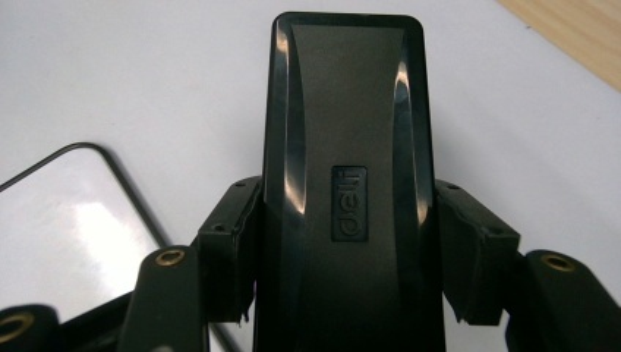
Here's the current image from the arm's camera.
The spot at pixel (479, 276) appears at a camera distance of 6.2 centimeters.
The 3D distance between the block at pixel (344, 145) and the spot at pixel (396, 52) comes to 3.0 centimeters.
Of the block at pixel (344, 145) and the board at pixel (66, 220), the one sitting further away is the board.
